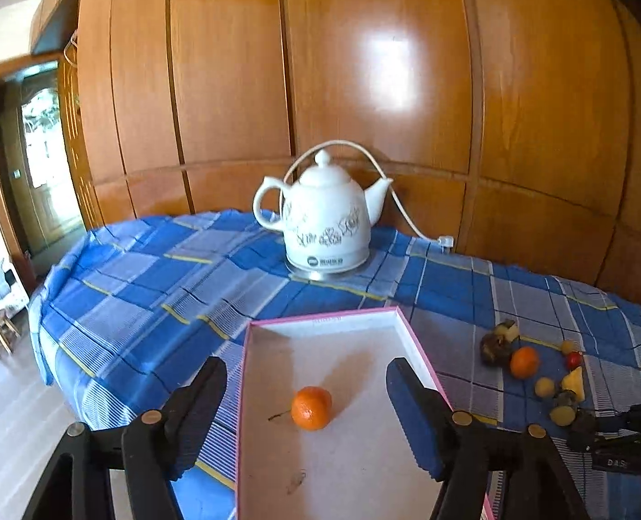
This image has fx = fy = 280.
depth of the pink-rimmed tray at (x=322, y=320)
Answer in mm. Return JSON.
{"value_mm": 333}
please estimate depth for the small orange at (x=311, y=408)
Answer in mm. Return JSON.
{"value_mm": 212}
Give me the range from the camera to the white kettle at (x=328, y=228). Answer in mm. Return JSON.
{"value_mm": 420}
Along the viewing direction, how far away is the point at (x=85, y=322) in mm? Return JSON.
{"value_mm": 366}
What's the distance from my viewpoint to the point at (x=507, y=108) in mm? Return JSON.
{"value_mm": 381}
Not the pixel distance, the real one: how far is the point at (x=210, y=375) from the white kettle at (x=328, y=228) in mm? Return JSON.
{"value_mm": 346}
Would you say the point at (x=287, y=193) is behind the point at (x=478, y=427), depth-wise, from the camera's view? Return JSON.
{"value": true}
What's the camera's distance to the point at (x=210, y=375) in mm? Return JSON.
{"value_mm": 89}
